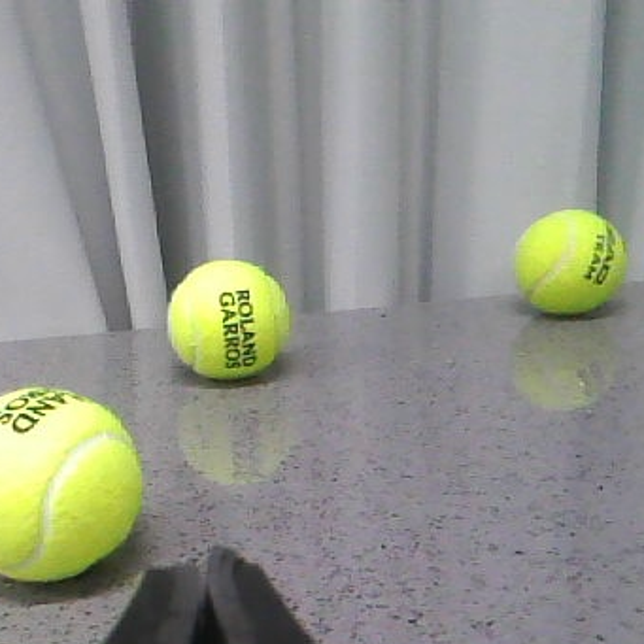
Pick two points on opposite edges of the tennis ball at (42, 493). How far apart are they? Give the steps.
True size ≈ 6.7 cm
Edge pixels: (42, 388), (42, 580)
Size in pixels = 580 - 388 = 192 px
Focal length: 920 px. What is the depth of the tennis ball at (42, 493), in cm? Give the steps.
Distance from the camera = focal length * true size / size in pixels = 920 * 6.7 / 192 = 32.1 cm
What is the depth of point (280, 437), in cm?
44.5
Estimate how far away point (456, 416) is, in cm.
45.2
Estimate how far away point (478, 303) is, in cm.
65.0
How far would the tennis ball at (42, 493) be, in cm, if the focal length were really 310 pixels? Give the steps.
Distance from the camera = focal length * true size / size in pixels = 310 * 6.7 / 192 = 10.8 cm
